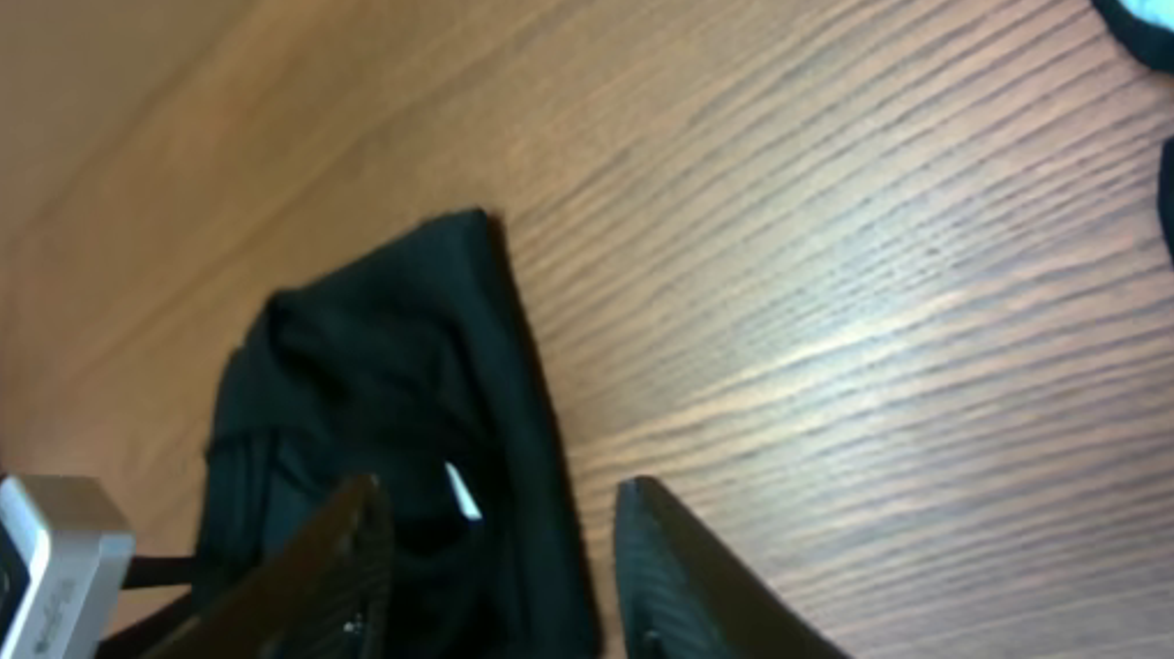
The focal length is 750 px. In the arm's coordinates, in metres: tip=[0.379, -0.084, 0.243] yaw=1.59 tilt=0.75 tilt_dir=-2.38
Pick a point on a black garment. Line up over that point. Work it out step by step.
Black garment: pixel (379, 383)
Spot straight below the gripper: (829, 381)
Gap right in the picture ≈ -0.229 m
Gap up in the picture ≈ -0.012 m
Picture right, in the arm's axes = (cos(yaw), sin(yaw)) = (cos(1.59), sin(1.59)) = (-0.019, 1.000)
Picture up, in the arm's axes = (-sin(yaw), cos(yaw)) = (-1.000, -0.019)
Move = gap right · picture right + gap up · picture up = -0.229 · (-0.019, 1.000) + (-0.012) · (-1.000, -0.019) = (0.016, -0.229) m
Goal = tip + move = (0.379, -0.084) + (0.016, -0.229) = (0.395, -0.313) m
Distance to move = √(0.016² + (-0.229)²) = 0.230 m
Lined up before moving (within 0.02 m)? 0.230 ≥ 0.02, so no
